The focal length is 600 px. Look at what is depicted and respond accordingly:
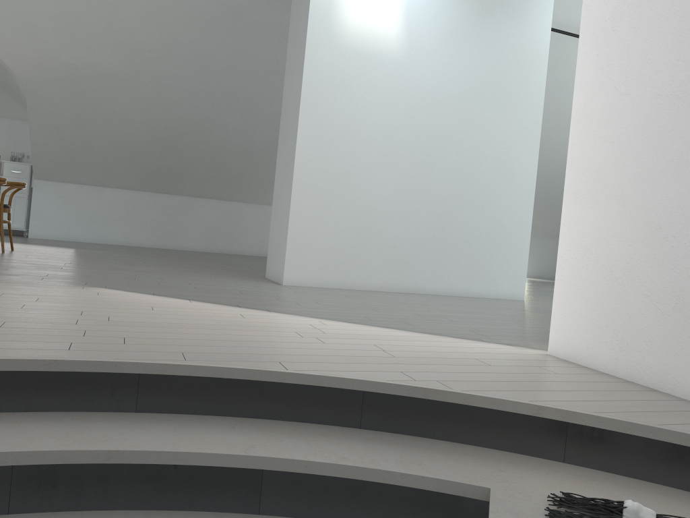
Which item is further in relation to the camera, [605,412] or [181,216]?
[181,216]

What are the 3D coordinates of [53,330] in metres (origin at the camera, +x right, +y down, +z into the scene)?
(-1.18, 0.36, 2.43)

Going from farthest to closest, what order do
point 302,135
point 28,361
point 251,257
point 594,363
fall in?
point 251,257
point 302,135
point 594,363
point 28,361

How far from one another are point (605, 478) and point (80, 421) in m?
1.66

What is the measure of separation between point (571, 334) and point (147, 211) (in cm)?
825

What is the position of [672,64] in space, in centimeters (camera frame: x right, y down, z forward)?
(136, -73, 248)

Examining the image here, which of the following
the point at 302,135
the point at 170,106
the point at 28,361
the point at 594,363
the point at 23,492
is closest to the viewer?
the point at 23,492

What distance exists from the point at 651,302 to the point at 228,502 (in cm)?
184

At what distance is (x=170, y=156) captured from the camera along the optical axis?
9.21 meters

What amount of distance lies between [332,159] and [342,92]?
63 cm

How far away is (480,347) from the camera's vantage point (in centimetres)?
304

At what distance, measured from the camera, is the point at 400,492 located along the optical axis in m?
1.74

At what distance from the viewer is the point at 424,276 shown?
5941mm

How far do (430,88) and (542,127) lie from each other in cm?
459

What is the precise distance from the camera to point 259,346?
2.52 metres

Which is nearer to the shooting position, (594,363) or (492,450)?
(492,450)

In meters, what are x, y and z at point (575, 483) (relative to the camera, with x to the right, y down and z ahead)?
(0.69, 0.72, 1.78)

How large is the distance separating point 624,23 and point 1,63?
7.58 metres

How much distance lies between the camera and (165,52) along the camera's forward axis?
25.1 feet

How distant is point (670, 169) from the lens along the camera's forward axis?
2.45 metres

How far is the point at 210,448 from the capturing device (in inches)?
70.2

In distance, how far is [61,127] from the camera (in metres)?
8.45

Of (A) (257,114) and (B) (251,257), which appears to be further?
(B) (251,257)
